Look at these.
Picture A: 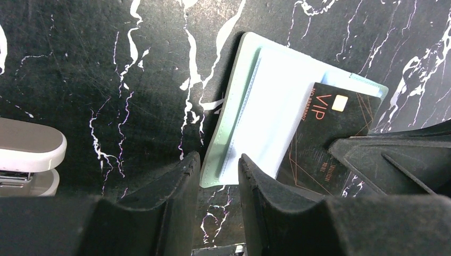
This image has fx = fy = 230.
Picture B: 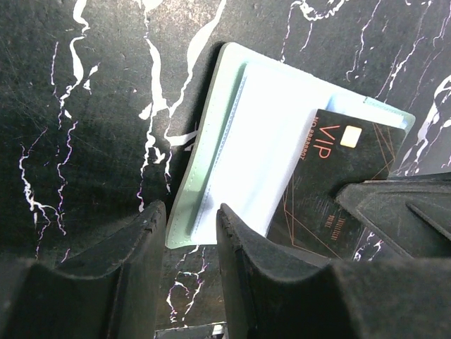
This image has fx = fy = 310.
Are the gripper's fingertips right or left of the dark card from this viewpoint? left
